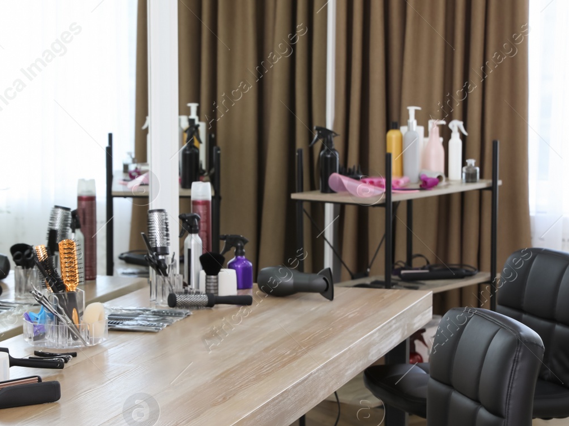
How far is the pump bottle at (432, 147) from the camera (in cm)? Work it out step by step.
Edges: (436, 119), (432, 172)
Physical span parallel to the image plane ≈ 20.1 cm
Apparent span = √((436 − 432)² + (172 − 119)²) = 53 px
Focal length ≈ 940 px
Depth = focal length × physical span / apparent span = 940 × 20.1 / 53 = 356.5 cm
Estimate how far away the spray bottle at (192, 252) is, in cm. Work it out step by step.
Edges: (189, 213), (195, 290)
Physical span parallel to the image plane ≈ 20.9 cm
Apparent span = √((195 − 189)² + (290 − 213)²) = 77 px
Depth = focal length × physical span / apparent span = 940 × 20.9 / 77 = 255.1 cm
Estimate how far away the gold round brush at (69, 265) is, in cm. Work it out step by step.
Edges: (66, 239), (71, 291)
Physical span parallel to the image plane ≈ 11.4 cm
Apparent span = √((71 − 66)² + (291 − 239)²) = 52 px
Depth = focal length × physical span / apparent span = 940 × 11.4 / 52 = 206.1 cm
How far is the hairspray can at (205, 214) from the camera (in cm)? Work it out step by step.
Edges: (201, 181), (202, 252)
Physical span parallel to the image plane ≈ 20.9 cm
Apparent span = √((202 − 201)² + (252 − 181)²) = 71 px
Depth = focal length × physical span / apparent span = 940 × 20.9 / 71 = 276.7 cm
